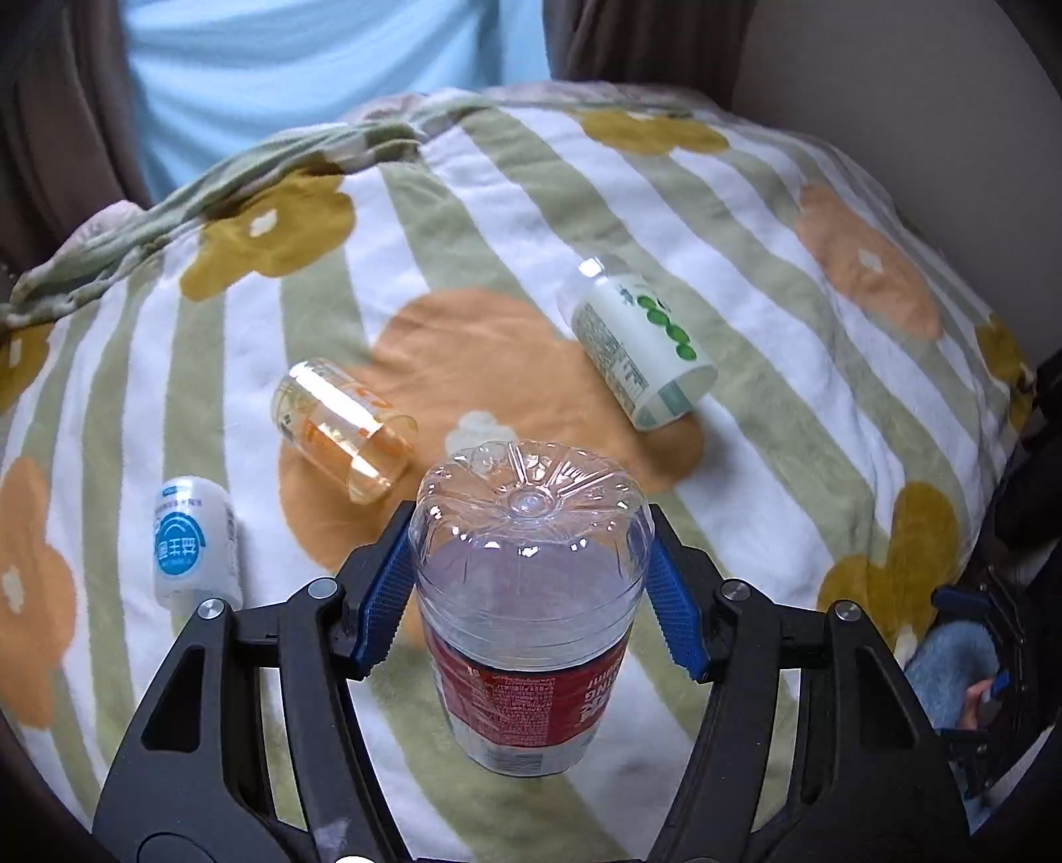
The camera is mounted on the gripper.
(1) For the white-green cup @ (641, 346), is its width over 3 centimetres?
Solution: Yep
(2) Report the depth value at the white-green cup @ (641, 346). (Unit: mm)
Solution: 232 millimetres
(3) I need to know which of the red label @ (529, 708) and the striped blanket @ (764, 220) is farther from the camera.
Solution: The striped blanket
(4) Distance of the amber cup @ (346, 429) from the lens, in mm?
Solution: 210 millimetres
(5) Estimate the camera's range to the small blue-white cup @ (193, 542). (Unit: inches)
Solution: 6.5 inches
